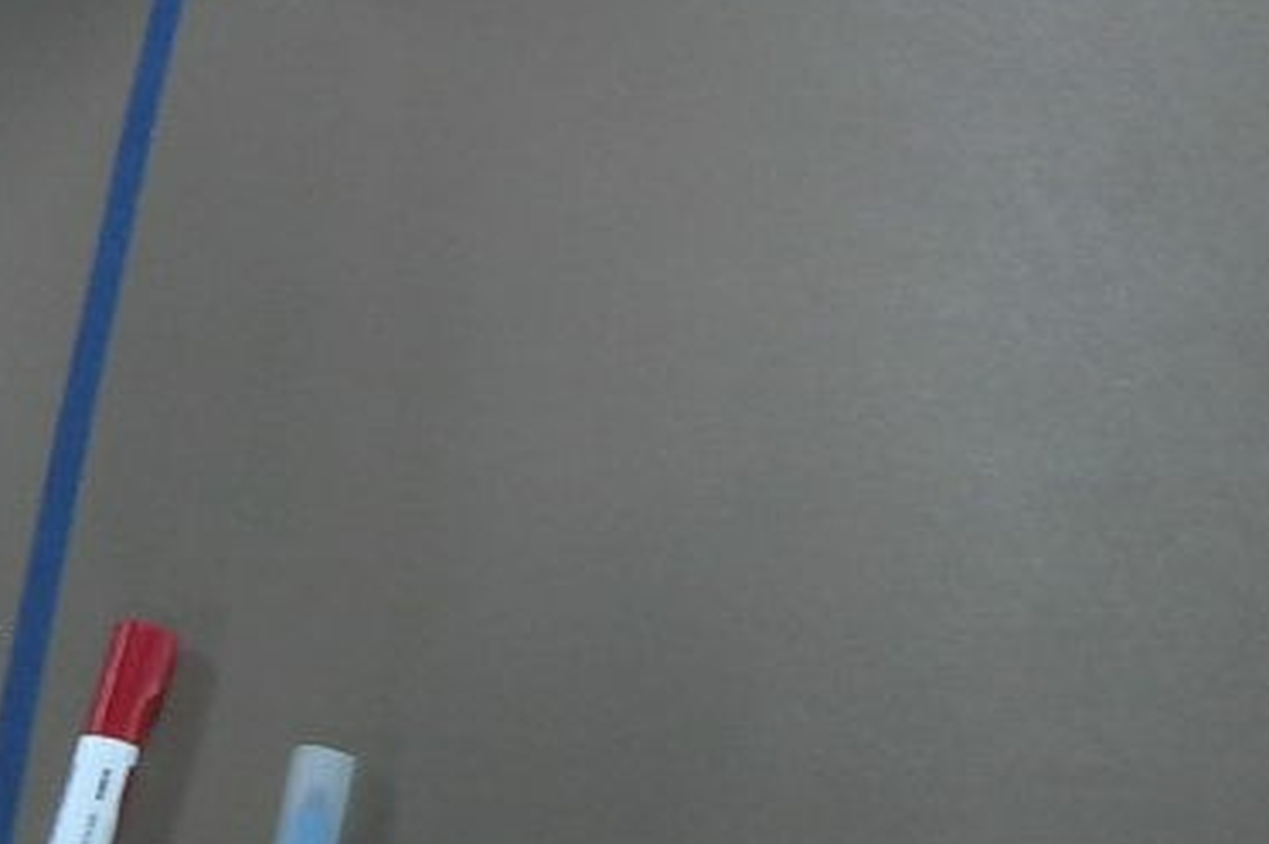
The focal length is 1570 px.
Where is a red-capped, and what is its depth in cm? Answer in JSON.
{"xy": [141, 661], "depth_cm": 40.5}
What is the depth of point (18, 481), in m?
0.441
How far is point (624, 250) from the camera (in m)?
0.459
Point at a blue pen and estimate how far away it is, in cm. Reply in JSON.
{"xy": [314, 808], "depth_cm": 38.6}
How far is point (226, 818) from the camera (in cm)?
39.7
